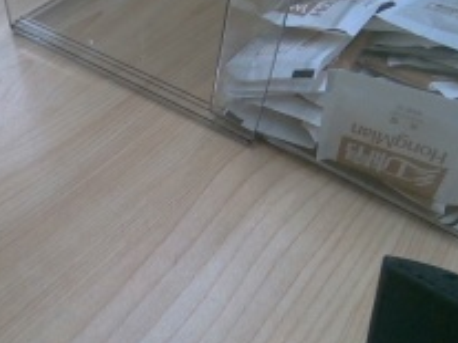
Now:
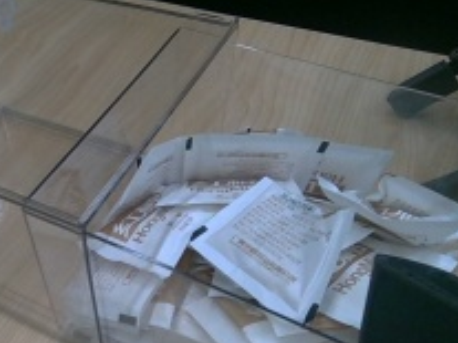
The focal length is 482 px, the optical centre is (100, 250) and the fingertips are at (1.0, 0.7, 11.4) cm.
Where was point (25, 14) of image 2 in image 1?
out of view
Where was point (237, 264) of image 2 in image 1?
[433, 25]
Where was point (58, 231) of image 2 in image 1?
out of view
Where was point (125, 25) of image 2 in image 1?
out of view
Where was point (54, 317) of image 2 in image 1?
[206, 104]
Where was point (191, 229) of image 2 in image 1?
[377, 4]
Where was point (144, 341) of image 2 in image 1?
[310, 111]
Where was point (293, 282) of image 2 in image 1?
out of view
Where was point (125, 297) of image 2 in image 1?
[301, 57]
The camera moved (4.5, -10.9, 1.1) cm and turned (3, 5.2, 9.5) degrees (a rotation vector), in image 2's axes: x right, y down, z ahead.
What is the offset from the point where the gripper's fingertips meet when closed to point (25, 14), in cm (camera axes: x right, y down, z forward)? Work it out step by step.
Same point in image 1: out of view, so can't triangulate
Depth ≈ 30.5 cm
Right of the camera ≈ -4.8 cm
Down from the camera ≈ -15.1 cm
Offset = (right, down, depth) - fingertips = (-4.8, -15.1, 30.5) - (1.0, 0.7, 11.4) = (-5.8, -15.8, 19.1) cm
Between the fingers? no
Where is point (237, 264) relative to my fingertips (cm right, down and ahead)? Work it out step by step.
Same point in image 1: (433, 25)
Lens distortion: small
With the camera's turn undone = (433, 25) rotated by (-3, -5.2, -9.5) degrees = (330, 21)
Shift in y = 21 - 264 = -243 px
Pixels from centre = 21 - 250 = -229 px
Depth = (focal length × move down - pixels from centre × move ahead) / shift = (482 × (-10.9) - (-229) × 1.1) / (-243) = (-5253.8 - (-251.9)) / (-243) = -5001.9 / (-243) = 20.6 cm
Right of the camera = (x - centre x) × depth / focal length = (237 - 100) × 20.6 / 482 = 5.9 cm
Down from the camera = (y - centre y) × depth / focal length = (264 - 250) × 20.6 / 482 = 0.6 cm
Offset = (right, down, depth) - fingertips = (5.9, 0.6, 20.6) - (1.0, 0.7, 11.4) = (4.9, -0.1, 9.2) cm
Between the fingers? no
